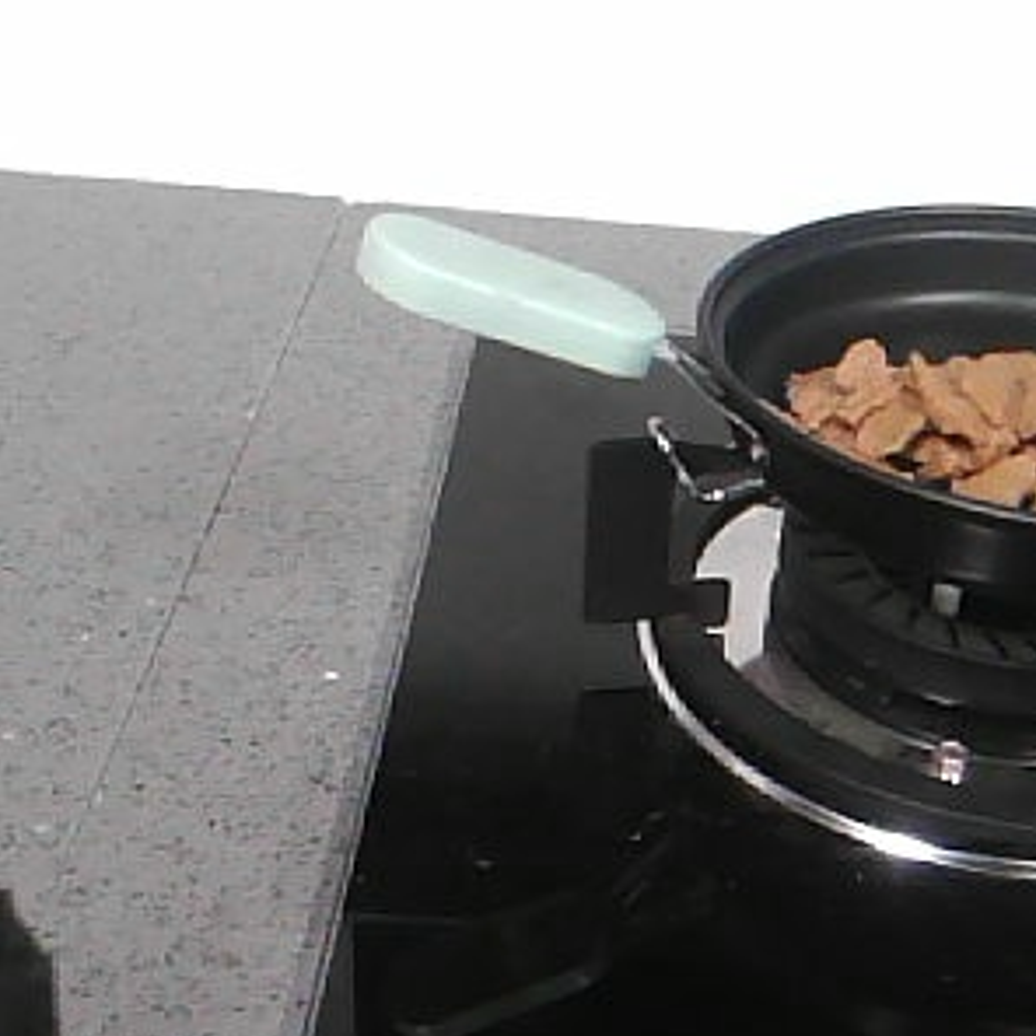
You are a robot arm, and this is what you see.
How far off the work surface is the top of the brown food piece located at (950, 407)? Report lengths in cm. It reaches 8.5 cm.
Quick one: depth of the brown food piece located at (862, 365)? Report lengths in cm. It's about 39.5 cm away.
